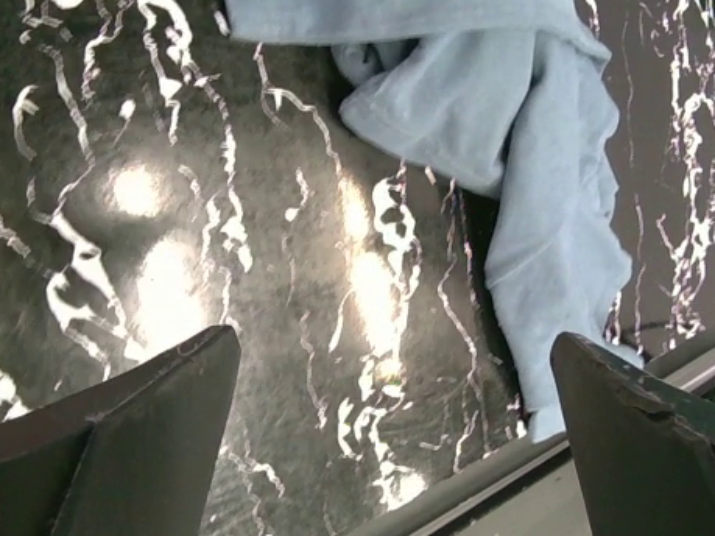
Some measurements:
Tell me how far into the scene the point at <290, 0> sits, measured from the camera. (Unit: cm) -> 29.0 cm
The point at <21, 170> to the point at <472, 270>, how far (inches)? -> 9.9 in
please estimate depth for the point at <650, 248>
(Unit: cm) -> 48.1 cm
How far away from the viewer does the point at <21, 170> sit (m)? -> 0.253 m
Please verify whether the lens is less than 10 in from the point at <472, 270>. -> no
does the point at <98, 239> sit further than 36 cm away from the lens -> no
